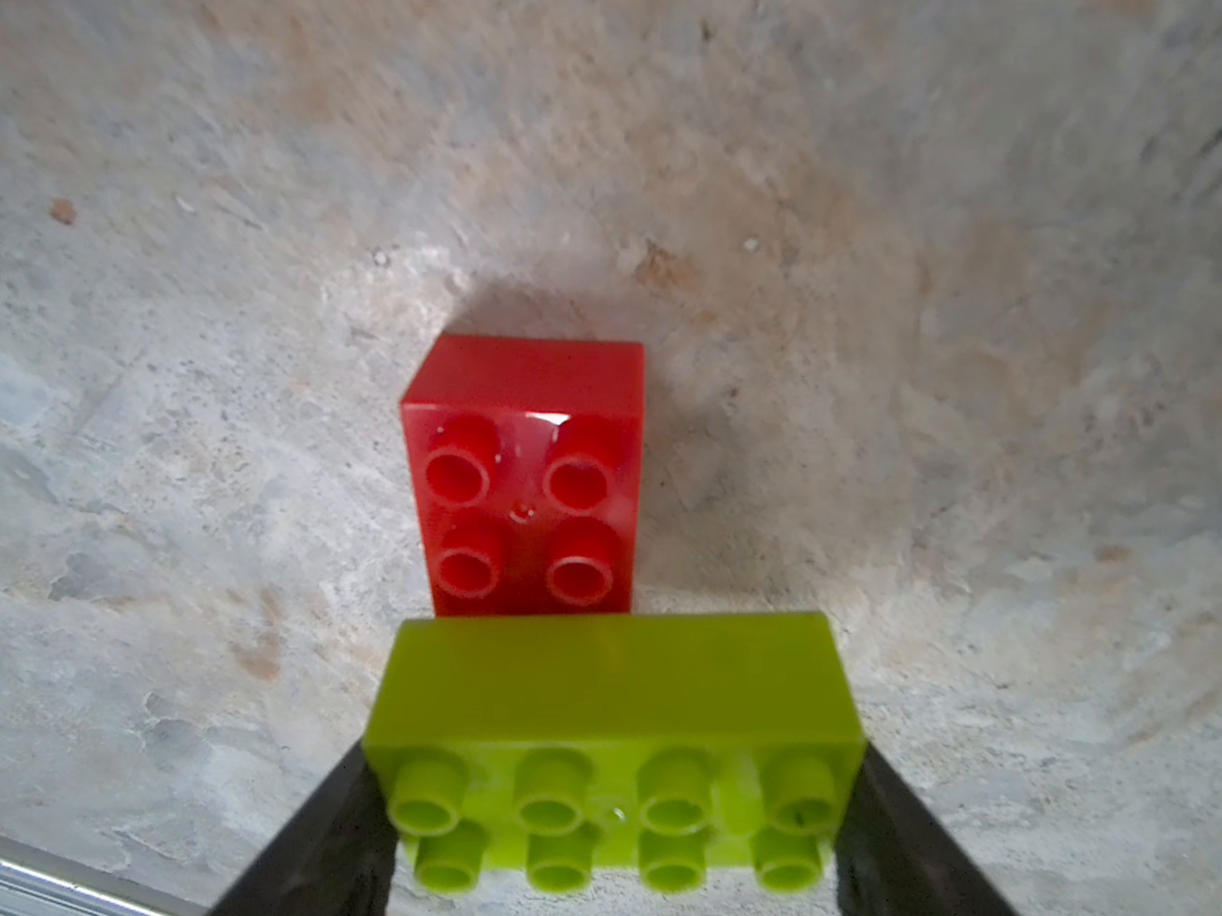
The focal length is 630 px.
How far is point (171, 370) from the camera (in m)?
0.105
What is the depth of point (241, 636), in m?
0.138
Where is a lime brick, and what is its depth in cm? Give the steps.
Position in the image: (575, 747)
Endpoints: (367, 756), (863, 751)
Size in the image = sqrt((863 - 367)**2 + (756 - 751)**2) = 496 px
Physical size ~ 6.2 cm
Distance from the camera = focal length * physical size / size in the image = 630 * 6.2 / 496 = 7.9 cm
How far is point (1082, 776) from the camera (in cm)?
14.4
